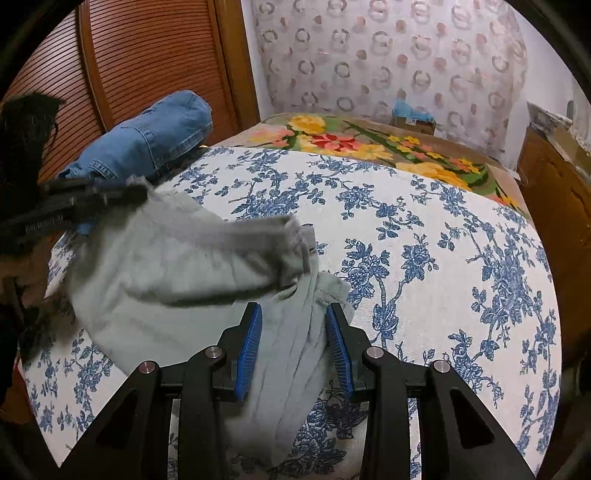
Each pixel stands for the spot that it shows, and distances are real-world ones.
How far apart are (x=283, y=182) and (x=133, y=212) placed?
15.4 cm

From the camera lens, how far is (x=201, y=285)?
137mm

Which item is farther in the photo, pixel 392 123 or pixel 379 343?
pixel 392 123

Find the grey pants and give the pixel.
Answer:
(177, 295)

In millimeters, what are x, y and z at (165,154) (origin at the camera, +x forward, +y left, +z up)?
(225, 150, 119)

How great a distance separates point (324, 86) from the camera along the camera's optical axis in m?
1.539

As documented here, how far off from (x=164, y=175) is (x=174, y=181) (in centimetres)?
2.8

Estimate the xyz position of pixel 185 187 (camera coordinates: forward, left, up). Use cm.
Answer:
(24.2, 12.5, 7.9)

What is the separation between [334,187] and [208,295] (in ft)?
0.515

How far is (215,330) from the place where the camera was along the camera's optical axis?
0.408 ft

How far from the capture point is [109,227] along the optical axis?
163mm

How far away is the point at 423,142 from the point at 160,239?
1191 millimetres

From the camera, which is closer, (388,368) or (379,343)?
(388,368)

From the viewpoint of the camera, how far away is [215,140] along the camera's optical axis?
1.041m

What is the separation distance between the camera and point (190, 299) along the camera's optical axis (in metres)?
0.137

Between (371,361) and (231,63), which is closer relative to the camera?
(371,361)

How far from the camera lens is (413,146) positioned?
0.867 metres

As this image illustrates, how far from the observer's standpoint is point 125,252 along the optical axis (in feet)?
0.514
